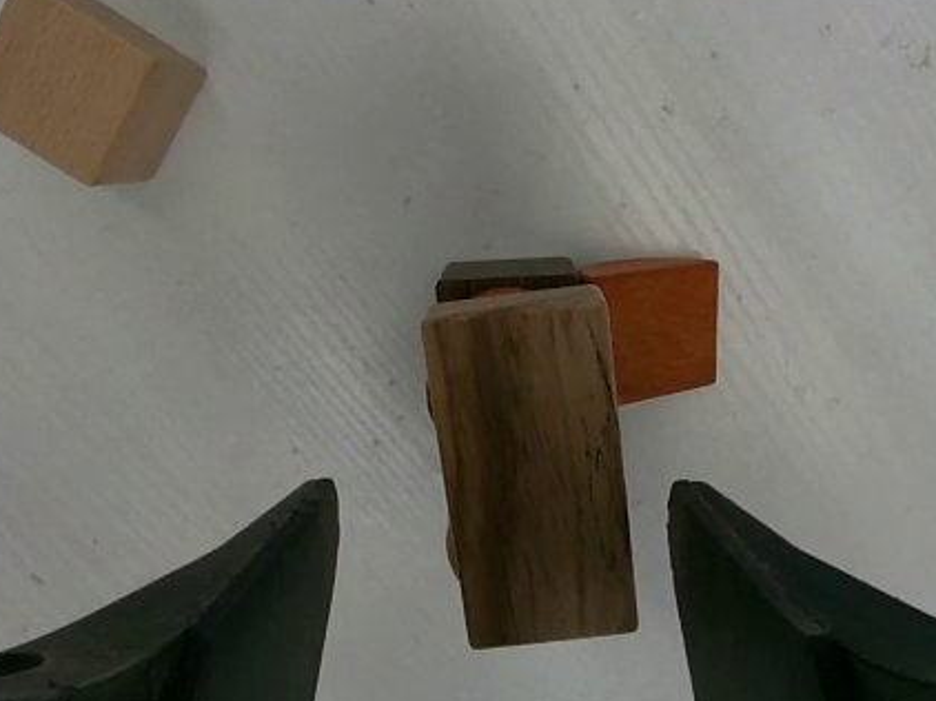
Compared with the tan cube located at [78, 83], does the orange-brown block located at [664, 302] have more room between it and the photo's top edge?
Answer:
Yes
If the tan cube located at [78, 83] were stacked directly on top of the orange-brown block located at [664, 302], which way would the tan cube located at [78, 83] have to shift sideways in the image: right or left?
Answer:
Right
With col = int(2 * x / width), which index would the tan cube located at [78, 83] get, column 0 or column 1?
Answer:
Column 0
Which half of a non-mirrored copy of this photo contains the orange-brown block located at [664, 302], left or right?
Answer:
Right
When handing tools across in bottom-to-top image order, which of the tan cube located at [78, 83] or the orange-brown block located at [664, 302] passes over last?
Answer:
The tan cube
